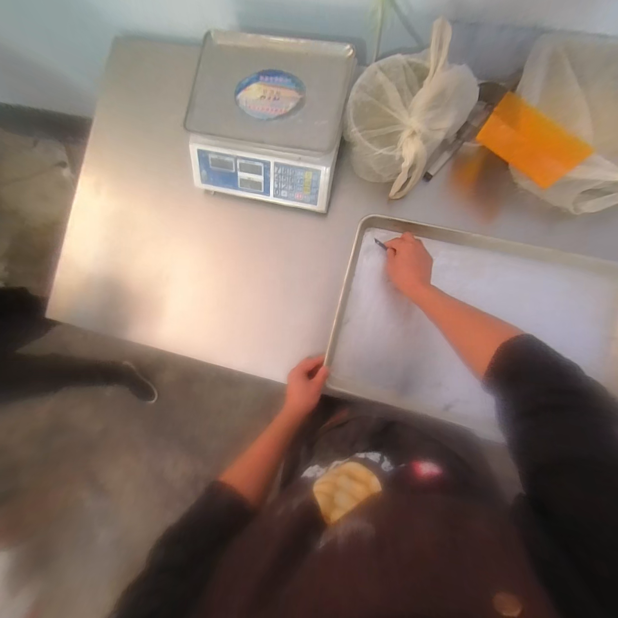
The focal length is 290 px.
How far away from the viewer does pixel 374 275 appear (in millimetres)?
672

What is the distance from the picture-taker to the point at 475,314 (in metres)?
0.457

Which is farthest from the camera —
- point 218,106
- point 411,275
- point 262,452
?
point 218,106

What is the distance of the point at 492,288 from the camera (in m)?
0.648

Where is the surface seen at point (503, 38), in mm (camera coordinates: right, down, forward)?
(409, -567, 600)

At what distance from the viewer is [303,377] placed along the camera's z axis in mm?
603

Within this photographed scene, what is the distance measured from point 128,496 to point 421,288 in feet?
6.350

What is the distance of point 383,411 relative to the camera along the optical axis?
52.8 cm

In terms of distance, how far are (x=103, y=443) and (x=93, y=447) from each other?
61 mm

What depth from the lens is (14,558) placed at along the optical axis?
5.168 feet

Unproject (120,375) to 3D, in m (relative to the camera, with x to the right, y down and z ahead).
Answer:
(-1.002, 0.354, 1.515)

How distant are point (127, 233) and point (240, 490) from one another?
0.779 meters

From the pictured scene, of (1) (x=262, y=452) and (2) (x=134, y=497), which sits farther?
(2) (x=134, y=497)

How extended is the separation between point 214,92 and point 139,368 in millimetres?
1431

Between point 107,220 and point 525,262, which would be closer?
point 525,262

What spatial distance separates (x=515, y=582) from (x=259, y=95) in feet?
2.613

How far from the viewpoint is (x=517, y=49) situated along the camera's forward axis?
61.2cm

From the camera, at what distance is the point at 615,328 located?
1.995ft

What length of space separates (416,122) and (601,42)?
0.371 meters

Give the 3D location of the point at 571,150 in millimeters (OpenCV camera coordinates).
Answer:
(481, -291, 523)

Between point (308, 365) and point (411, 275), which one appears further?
point (308, 365)

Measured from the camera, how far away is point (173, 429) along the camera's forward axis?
1.595 m

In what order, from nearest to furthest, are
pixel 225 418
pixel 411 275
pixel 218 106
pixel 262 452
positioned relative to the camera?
1. pixel 262 452
2. pixel 411 275
3. pixel 218 106
4. pixel 225 418
